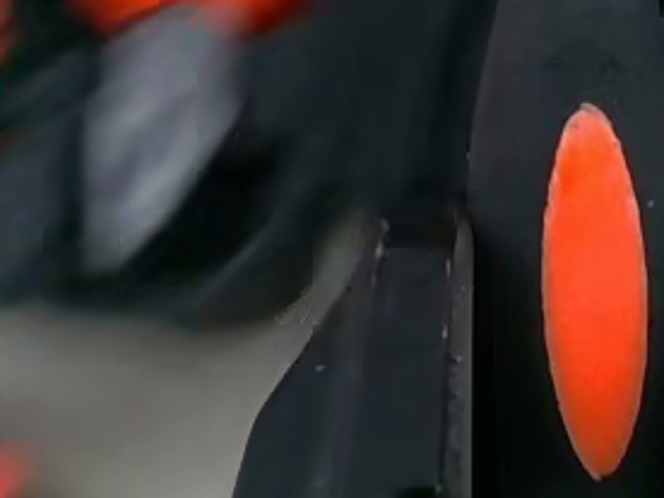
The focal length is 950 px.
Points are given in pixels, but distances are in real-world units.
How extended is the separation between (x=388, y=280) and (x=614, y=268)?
19mm

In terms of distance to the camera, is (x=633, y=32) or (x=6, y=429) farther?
(x=6, y=429)

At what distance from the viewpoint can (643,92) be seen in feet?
0.262

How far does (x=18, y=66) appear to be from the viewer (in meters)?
0.195

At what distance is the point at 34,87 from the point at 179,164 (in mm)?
37

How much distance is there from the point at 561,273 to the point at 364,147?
96mm

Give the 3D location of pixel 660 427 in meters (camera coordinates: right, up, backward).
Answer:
(0.026, -0.014, -0.074)

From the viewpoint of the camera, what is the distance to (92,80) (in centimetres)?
19.4

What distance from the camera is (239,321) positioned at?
0.175 meters

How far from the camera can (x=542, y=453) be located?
76 millimetres

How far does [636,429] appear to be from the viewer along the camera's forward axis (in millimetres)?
74

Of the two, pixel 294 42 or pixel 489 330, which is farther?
pixel 294 42

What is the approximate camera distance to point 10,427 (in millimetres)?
190

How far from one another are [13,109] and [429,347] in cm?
14.8

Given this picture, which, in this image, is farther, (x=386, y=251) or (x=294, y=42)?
(x=294, y=42)

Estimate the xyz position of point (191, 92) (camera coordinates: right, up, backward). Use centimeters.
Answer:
(-2.6, 3.0, -18.6)

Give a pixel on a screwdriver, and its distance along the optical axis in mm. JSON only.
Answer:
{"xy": [578, 268], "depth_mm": 75}

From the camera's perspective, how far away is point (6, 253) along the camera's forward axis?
17.9cm
